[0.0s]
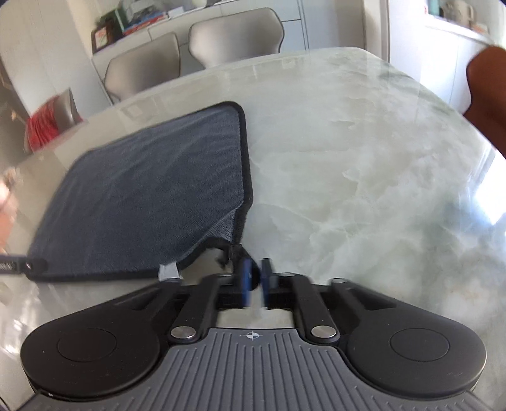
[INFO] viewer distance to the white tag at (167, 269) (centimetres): 18.4
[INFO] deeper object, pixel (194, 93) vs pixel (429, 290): pixel (194, 93)
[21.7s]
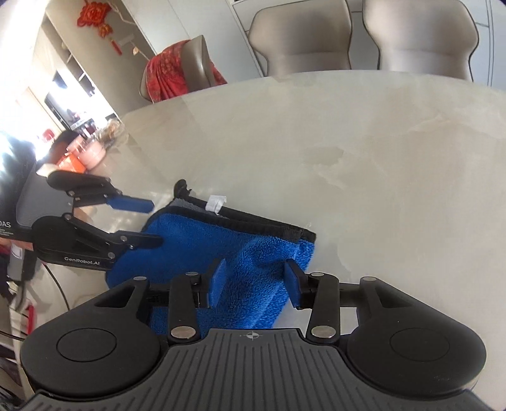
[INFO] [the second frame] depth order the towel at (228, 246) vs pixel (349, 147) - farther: pixel (349, 147)
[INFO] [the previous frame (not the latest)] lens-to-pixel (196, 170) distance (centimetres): 25.7
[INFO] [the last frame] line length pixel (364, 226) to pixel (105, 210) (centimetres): 42.7
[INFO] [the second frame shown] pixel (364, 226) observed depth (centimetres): 18.6
